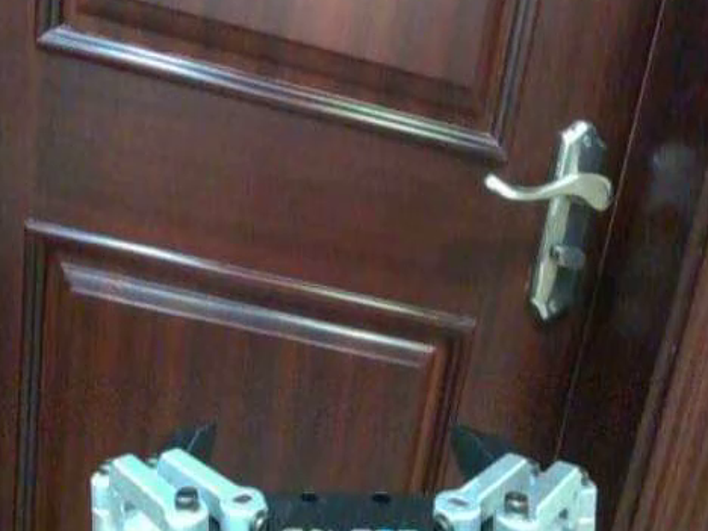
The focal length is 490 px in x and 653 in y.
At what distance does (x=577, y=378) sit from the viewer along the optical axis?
1.710ft

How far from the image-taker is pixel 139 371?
483mm

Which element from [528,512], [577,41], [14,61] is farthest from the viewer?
[577,41]

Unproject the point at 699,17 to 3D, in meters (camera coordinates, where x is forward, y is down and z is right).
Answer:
(0.444, -0.157, 0.291)

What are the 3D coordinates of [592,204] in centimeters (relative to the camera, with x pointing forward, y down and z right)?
(46.5, -4.1, 21.4)

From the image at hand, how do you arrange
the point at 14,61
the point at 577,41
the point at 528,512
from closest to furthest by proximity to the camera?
the point at 528,512 < the point at 14,61 < the point at 577,41

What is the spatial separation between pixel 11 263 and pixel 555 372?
556 millimetres

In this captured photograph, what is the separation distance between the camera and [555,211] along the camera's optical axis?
0.491 m

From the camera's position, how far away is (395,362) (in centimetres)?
51.3

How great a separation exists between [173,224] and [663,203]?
44.4cm

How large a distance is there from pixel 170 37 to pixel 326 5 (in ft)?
0.473

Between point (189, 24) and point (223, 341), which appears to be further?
point (223, 341)

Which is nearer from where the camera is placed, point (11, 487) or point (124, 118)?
point (124, 118)

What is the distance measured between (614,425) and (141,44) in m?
0.505

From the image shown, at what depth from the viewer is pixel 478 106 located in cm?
48.1

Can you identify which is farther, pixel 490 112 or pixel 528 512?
pixel 490 112

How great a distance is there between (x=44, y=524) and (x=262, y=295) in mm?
308

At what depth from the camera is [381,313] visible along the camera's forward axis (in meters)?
0.503

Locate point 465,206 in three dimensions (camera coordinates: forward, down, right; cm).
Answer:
(49.4, -4.3, 10.8)

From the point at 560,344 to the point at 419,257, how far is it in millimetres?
164

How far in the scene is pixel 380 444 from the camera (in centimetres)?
52.6

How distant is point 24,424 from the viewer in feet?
1.569

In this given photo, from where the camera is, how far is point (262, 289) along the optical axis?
1.589 feet
